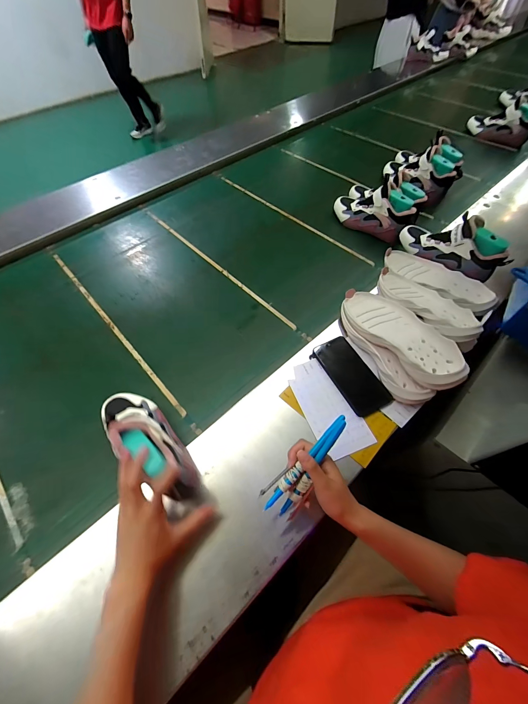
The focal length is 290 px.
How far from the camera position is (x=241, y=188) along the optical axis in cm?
97.5

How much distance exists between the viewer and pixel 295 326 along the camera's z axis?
670 millimetres

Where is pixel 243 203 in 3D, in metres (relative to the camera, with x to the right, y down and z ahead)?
(-0.065, -0.478, 0.928)

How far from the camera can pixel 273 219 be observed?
899mm

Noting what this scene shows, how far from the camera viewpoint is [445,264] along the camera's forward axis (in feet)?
2.161

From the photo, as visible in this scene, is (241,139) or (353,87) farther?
(353,87)

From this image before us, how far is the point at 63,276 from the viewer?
0.777 metres

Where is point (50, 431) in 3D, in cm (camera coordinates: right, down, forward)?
(-40.9, 15.3, 55.2)

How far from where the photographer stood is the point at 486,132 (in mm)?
1033

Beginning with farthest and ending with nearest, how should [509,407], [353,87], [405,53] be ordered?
[353,87]
[405,53]
[509,407]

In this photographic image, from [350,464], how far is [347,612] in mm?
191

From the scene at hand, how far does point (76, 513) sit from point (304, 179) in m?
1.068

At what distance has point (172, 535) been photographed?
1.276ft

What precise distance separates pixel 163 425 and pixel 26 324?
1.562 ft

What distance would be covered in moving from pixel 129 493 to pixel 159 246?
0.690 meters

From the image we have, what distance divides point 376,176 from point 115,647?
1418 mm

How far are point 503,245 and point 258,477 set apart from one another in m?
0.632

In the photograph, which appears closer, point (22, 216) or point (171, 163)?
point (22, 216)

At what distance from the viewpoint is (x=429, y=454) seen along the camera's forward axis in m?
0.557

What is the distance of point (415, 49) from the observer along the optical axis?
57.01 inches

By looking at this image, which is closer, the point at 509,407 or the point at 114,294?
the point at 509,407

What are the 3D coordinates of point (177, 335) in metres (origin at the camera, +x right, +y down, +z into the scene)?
(-0.204, -0.039, 0.682)

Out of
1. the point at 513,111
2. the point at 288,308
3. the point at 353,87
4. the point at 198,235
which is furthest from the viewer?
the point at 353,87
